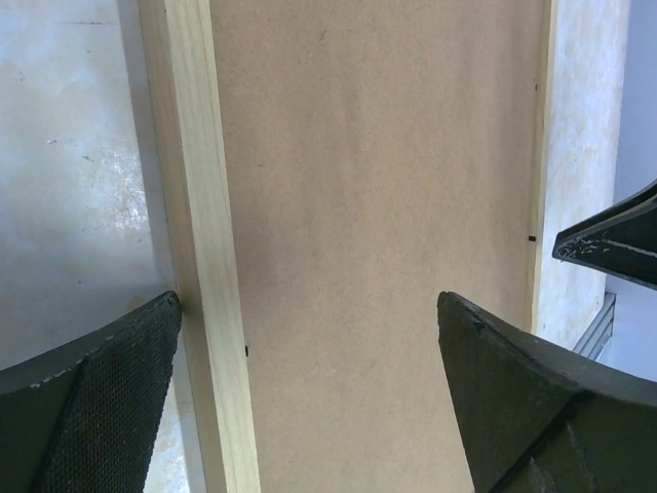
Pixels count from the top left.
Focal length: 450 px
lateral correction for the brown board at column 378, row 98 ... 33 mm right
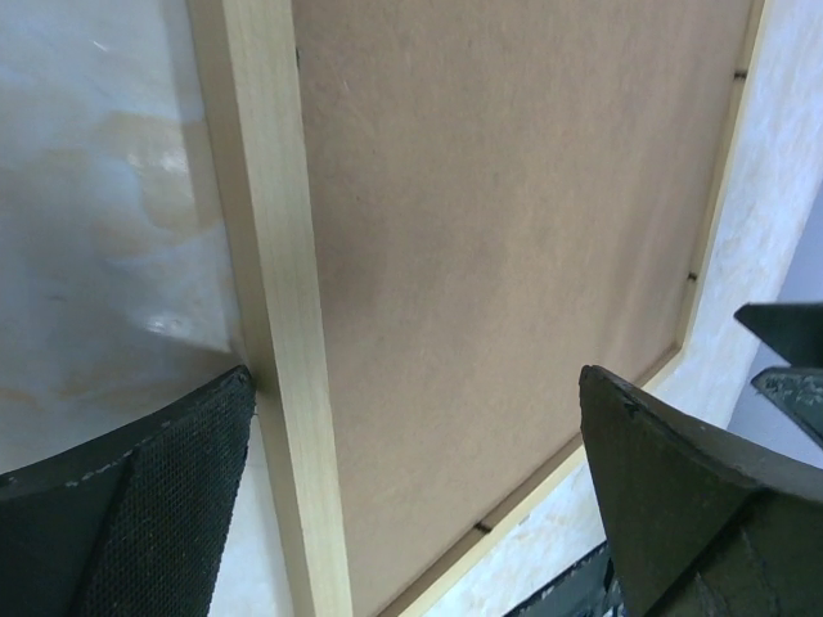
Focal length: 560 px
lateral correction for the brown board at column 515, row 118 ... 35 mm right
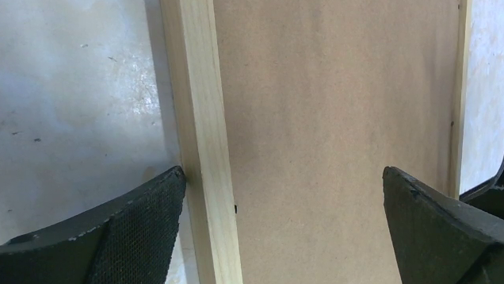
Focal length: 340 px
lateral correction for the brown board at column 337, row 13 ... 32 mm right
